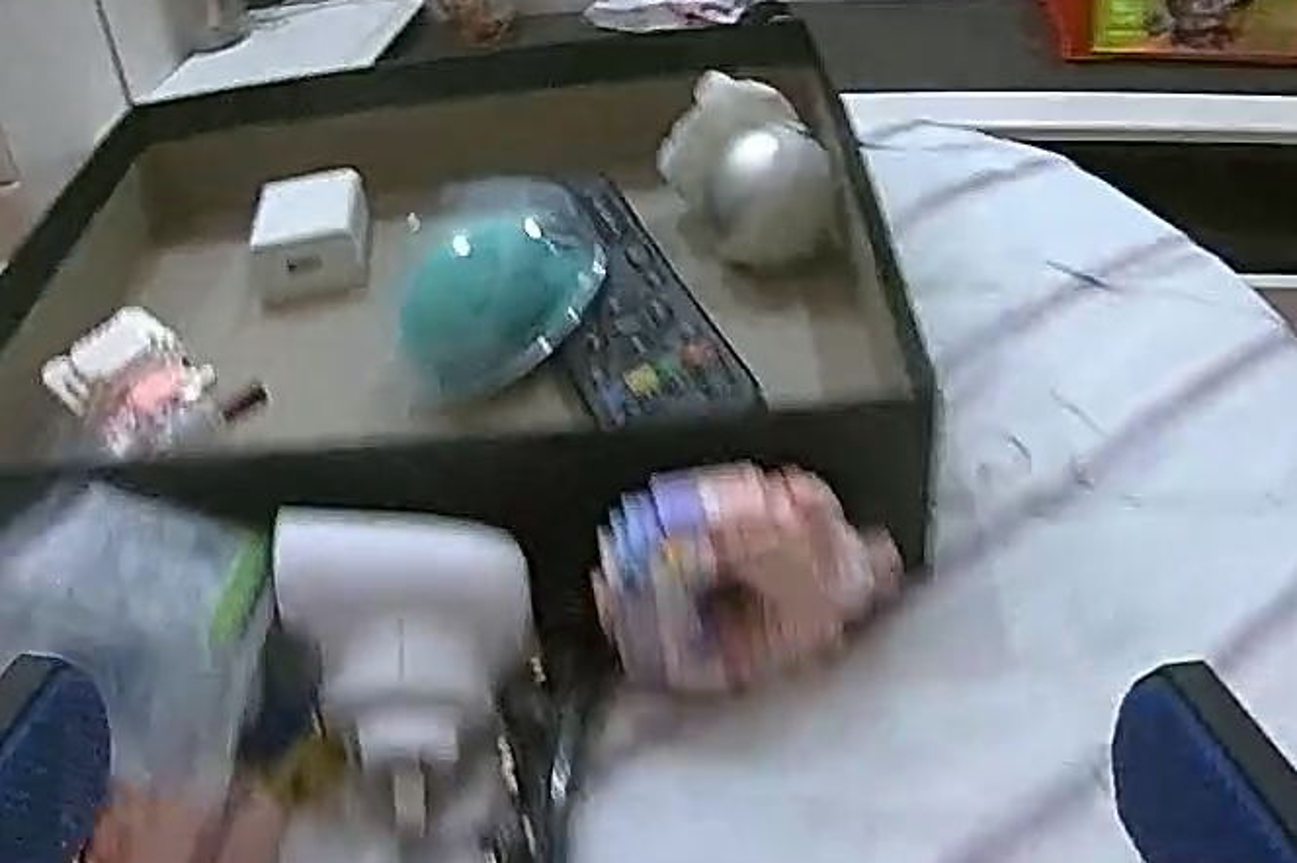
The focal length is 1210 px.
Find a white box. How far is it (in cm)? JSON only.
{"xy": [305, 250], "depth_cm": 41.9}
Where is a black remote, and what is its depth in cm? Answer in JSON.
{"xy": [641, 356], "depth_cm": 34.7}
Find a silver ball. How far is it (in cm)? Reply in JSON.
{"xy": [772, 180], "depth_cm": 37.9}
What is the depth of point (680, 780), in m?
0.244
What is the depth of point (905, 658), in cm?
26.2
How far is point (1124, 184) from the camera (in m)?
1.160
